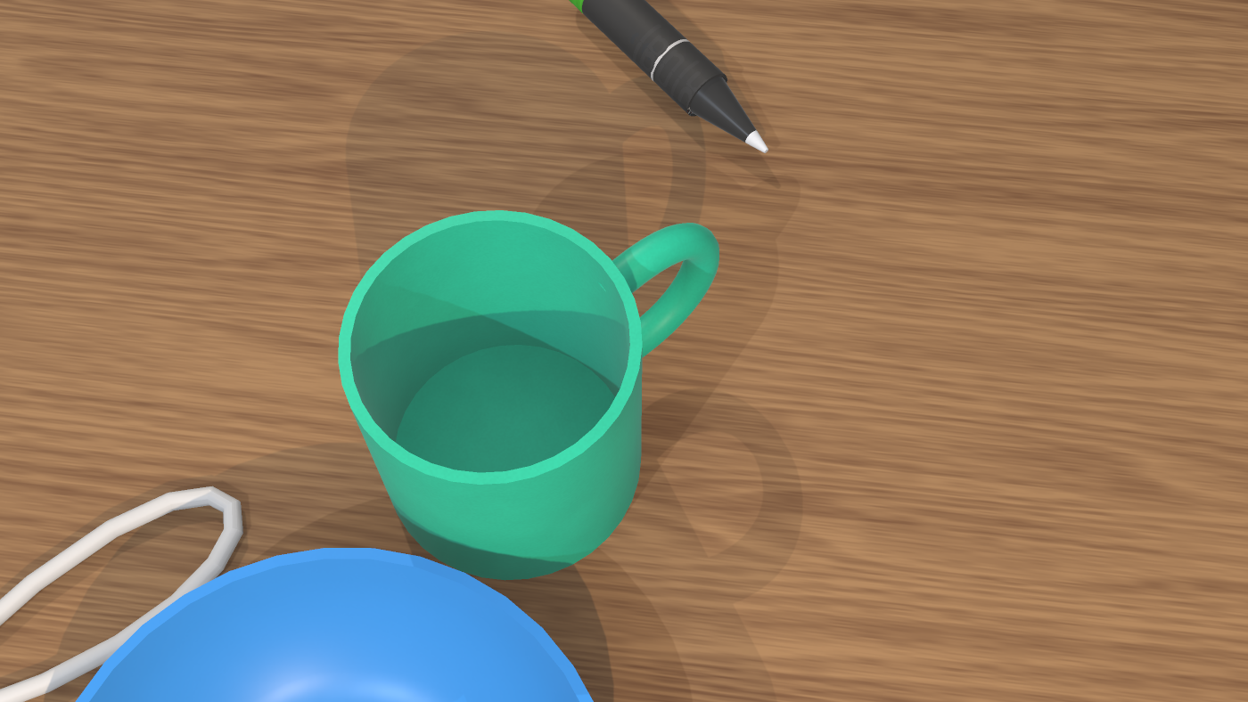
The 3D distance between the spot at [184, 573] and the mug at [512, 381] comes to 0.108 m.
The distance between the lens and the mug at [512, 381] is 0.445 m.
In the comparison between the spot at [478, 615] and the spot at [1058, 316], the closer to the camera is the spot at [478, 615].
